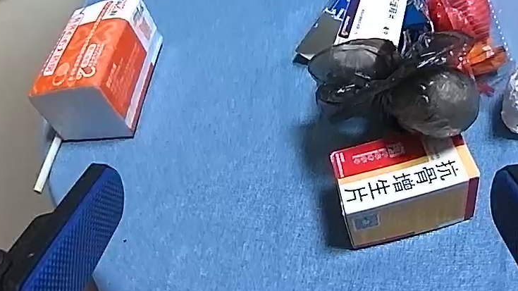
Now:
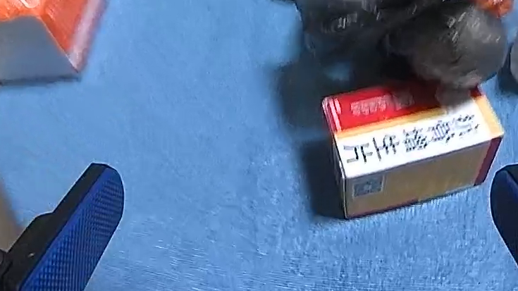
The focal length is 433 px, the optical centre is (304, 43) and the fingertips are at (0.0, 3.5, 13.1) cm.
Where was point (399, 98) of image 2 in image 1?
[392, 149]
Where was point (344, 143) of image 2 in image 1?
[345, 187]
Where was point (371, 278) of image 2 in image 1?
out of view
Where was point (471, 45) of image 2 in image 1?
[441, 105]
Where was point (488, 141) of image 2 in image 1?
[466, 181]
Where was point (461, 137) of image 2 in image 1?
[442, 179]
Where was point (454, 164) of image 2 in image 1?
[438, 202]
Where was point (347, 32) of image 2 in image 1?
[345, 99]
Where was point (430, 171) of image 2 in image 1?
[417, 208]
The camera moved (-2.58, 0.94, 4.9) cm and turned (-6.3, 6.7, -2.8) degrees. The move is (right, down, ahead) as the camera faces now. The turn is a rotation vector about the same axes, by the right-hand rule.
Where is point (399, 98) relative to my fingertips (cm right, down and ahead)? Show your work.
Match in image 1: (392, 149)
Lens distortion: small
With the camera's turn undone = (392, 149) rotated by (6.3, -6.7, 2.8) degrees = (335, 101)
Parallax in x = 335 - 399 = -64 px
Pixels from centre = 335 - 304 = 31 px
Depth = (focal length × move right - pixels from centre × move ahead) / parallax = (433 × (-2.58) - 31 × 4.9) / (-64) = (-1117.14 - 151.9) / (-64) = -1269.04 / (-64) = 19.8 cm
Right of the camera = (x - centre x) × depth / focal length = (399 - 304) × 19.8 / 433 = 4.3 cm
Down from the camera = (y - centre y) × depth / focal length = (98 - 43) × 19.8 / 433 = 2.5 cm
From the fingertips = (right, down, depth) - fingertips = (4.3, 2.5, 19.8) - (0.0, 3.5, 13.1) = (4.3, -1.0, 6.7) cm
If I closed now, would that point be between the fingertips? no
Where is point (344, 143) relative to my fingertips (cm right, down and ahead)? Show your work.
Match in image 1: (345, 187)
Lens distortion: small
With the camera's turn undone = (345, 187) rotated by (6.3, -6.7, 2.8) degrees = (288, 136)
Parallax in x = 288 - 344 = -56 px
Pixels from centre = 288 - 304 = -16 px
Depth = (focal length × move right - pixels from centre × move ahead) / parallax = (433 × (-2.58) - (-16) × 4.9) / (-56) = (-1117.14 - (-78.4)) / (-56) = -1038.74 / (-56) = 18.5 cm
Right of the camera = (x - centre x) × depth / focal length = (344 - 304) × 18.5 / 433 = 1.7 cm
Down from the camera = (y - centre y) × depth / focal length = (143 - 43) × 18.5 / 433 = 4.3 cm
From the fingertips = (right, down, depth) - fingertips = (1.7, 4.3, 18.5) - (0.0, 3.5, 13.1) = (1.7, 0.8, 5.4) cm
If I closed now, would that point be between the fingertips? no
